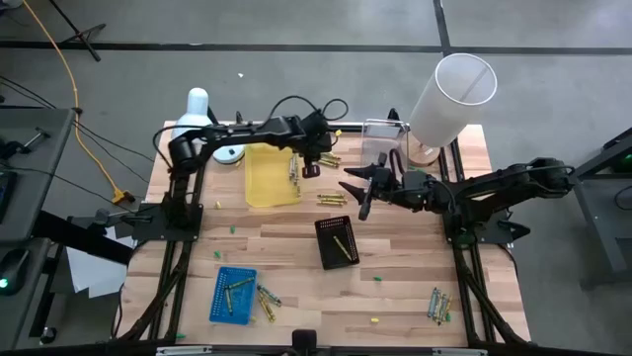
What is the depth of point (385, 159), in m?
0.822
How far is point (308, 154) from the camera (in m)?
0.966
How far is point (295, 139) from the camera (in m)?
0.843
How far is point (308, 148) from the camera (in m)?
0.927
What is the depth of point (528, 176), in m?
0.677
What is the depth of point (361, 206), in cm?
77.3
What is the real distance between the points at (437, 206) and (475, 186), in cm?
9.5
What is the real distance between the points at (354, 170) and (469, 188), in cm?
28.0
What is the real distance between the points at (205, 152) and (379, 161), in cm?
42.9
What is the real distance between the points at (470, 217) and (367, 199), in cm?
31.9
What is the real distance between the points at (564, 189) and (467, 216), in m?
0.261
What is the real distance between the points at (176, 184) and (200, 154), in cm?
14.6
